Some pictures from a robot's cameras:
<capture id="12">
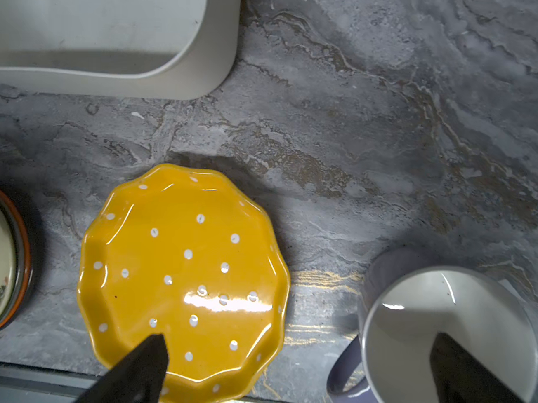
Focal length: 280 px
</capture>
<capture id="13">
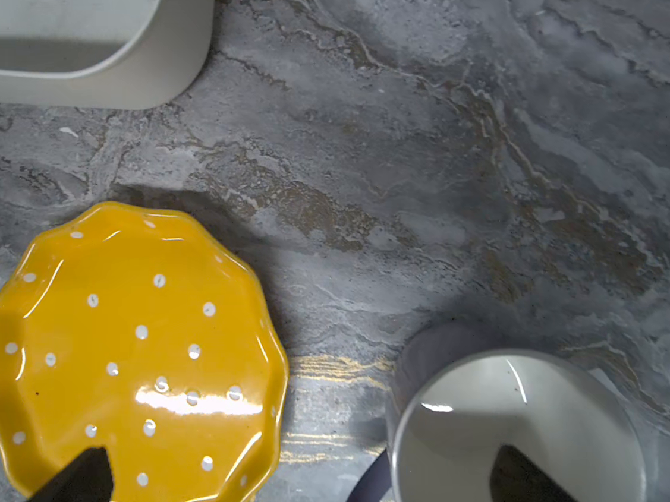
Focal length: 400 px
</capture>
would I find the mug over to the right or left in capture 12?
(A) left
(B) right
B
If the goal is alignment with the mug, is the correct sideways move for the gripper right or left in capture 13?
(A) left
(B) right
B
